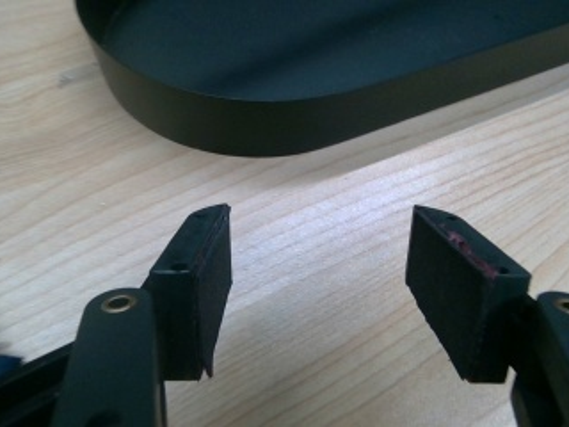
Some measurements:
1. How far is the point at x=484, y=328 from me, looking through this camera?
approximately 7.0 centimeters
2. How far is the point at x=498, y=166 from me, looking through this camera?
approximately 16.2 centimeters
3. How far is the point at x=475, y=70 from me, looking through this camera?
approximately 16.2 centimeters
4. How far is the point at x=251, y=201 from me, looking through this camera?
approximately 14.5 centimeters
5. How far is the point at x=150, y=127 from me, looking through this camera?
approximately 15.8 centimeters
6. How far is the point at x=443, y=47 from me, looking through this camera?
approximately 19.8 centimeters
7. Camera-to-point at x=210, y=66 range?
approximately 18.1 centimeters
